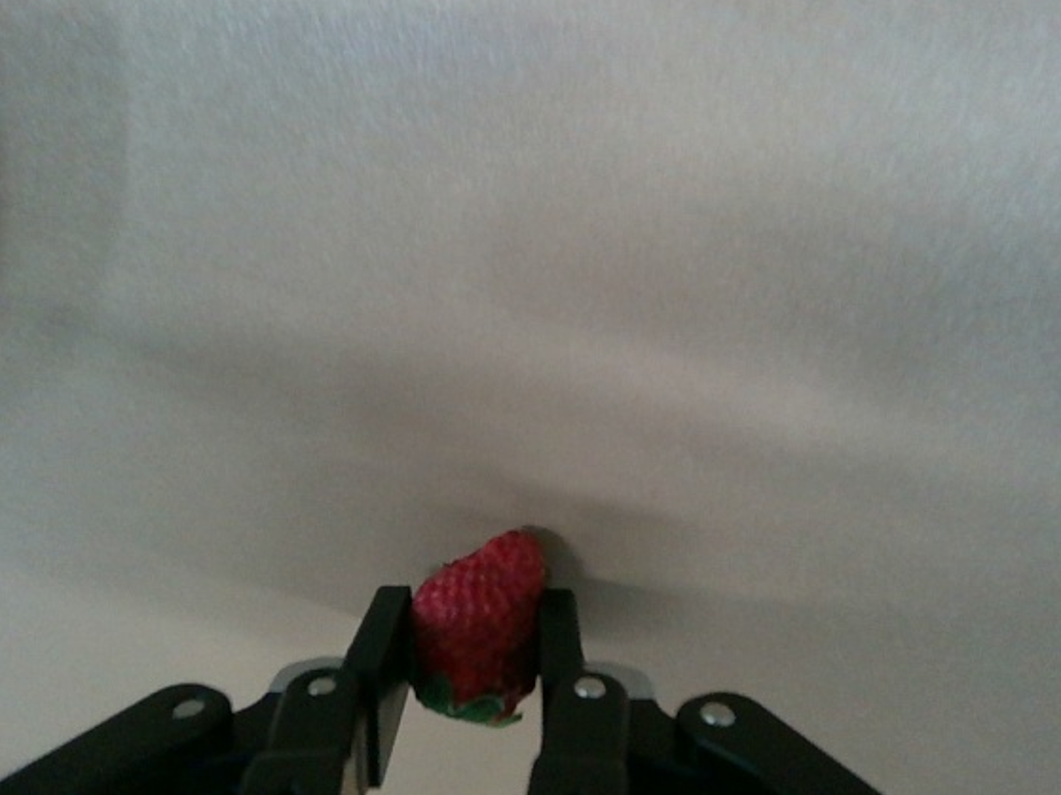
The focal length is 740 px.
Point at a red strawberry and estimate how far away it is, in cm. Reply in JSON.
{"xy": [479, 615], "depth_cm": 14.1}
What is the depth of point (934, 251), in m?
0.122
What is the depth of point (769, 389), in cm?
13.6
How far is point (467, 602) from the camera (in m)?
0.142
